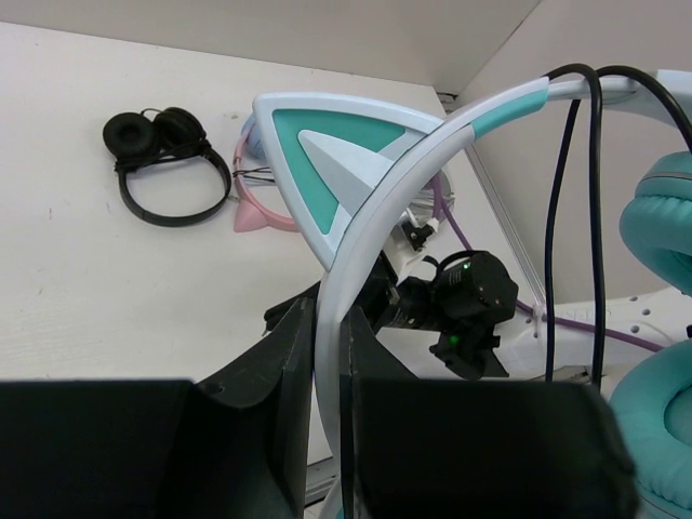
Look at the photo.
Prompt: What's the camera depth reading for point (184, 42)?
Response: Approx. 28.2 inches

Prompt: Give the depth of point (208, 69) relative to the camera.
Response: Approx. 28.8 inches

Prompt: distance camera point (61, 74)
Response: Approx. 23.8 inches

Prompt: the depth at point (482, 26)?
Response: Approx. 34.8 inches

